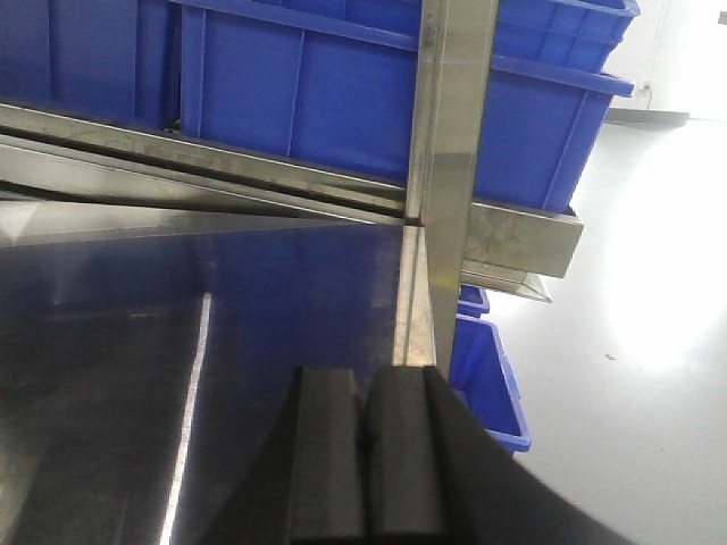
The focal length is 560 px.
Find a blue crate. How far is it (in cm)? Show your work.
Location: (543, 108)
Edges: (538, 207), (563, 68)
Span in the image = sqrt((563 - 538)^2 + (207 - 68)^2) = 141 px
True span: about 14.7 cm
Distance = focal length * true span / span in the image = 560 * 14.7 / 141 = 58.4 cm
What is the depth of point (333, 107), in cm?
59.6
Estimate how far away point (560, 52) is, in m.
0.53
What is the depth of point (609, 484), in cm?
142.0
